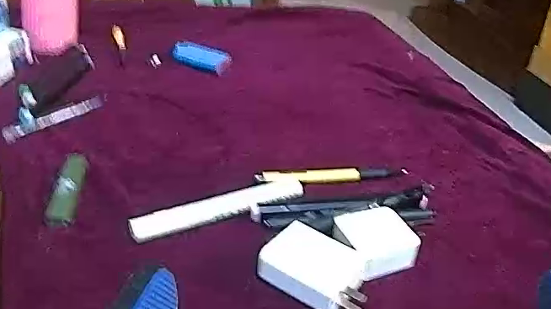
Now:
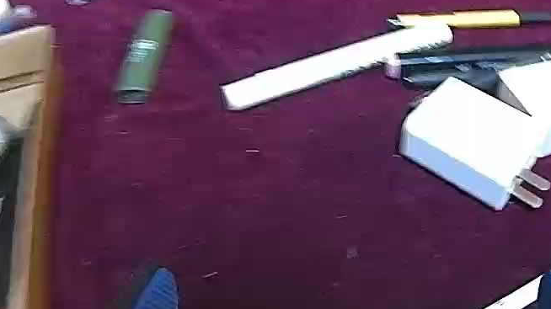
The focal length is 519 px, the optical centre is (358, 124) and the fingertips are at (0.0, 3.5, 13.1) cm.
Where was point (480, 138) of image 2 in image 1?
[316, 265]
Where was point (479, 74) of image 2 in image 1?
[320, 219]
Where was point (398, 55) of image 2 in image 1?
[259, 205]
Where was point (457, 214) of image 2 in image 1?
out of view
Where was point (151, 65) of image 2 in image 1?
[71, 200]
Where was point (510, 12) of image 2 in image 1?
[352, 169]
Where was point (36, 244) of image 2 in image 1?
out of view
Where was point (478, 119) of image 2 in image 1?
[315, 252]
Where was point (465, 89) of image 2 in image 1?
[306, 230]
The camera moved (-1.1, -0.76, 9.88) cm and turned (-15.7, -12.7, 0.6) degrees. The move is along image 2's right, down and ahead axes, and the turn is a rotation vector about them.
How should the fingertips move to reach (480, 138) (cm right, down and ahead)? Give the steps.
In image 1: (316, 265)
Lens distortion: too large to triangulate
Depth by eye ≈ 23.5 cm
Right of the camera = (x - centre x) * depth / focal length = (480 - 358) * 23.5 / 519 = 5.5 cm
Down from the camera = (y - centre y) * depth / focal length = (138 - 124) * 23.5 / 519 = 0.6 cm
From the fingertips = (right, down, depth) - fingertips = (5.5, 0.6, 23.5) - (0.0, 3.5, 13.1) = (5.5, -2.9, 10.4) cm
If I closed now, would that point be between the fingertips? no
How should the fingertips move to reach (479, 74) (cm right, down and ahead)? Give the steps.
In image 1: (320, 219)
Lens distortion: too large to triangulate
Depth by eye ≈ 29.4 cm
Right of the camera ≈ 7.1 cm
Down from the camera ≈ -2.9 cm
From the fingertips = (right, down, depth) - fingertips = (7.1, -2.9, 29.4) - (0.0, 3.5, 13.1) = (7.1, -6.4, 16.3) cm
If I closed now, would that point be between the fingertips? no
